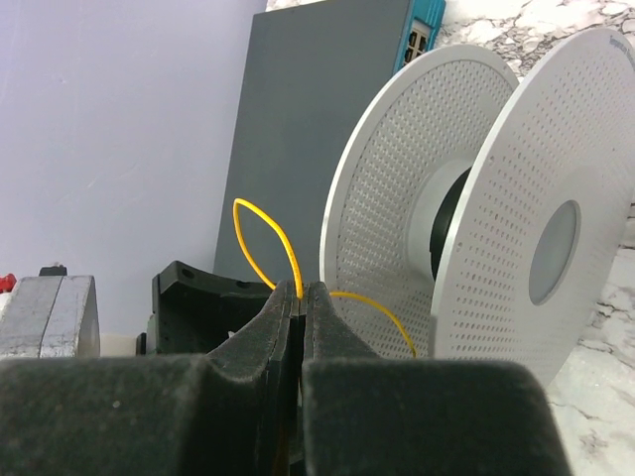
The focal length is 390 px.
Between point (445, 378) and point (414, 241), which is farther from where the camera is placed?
point (414, 241)

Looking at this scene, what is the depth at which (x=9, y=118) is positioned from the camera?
0.492m

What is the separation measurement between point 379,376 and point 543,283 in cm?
20.0

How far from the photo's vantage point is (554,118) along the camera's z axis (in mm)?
145

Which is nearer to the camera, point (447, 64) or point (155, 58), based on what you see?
point (447, 64)

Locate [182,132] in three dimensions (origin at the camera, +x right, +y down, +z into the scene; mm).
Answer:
(-222, -173, 624)

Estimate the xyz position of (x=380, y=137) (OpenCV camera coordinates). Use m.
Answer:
(0.028, -0.048, 0.180)

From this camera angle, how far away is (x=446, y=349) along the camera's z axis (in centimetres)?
14.5

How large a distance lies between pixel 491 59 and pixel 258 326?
0.669ft

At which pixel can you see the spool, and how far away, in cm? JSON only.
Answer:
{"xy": [497, 199], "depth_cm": 13.7}

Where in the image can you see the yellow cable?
(284, 238)

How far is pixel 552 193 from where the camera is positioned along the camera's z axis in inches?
6.52

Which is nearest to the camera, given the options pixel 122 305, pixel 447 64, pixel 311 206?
pixel 447 64

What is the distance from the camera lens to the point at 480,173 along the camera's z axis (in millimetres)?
126

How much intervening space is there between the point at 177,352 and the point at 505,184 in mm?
154

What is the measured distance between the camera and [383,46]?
1.163ft

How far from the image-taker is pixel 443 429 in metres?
0.030

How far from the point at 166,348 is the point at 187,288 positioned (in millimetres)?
37

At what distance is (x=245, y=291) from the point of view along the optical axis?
221 mm
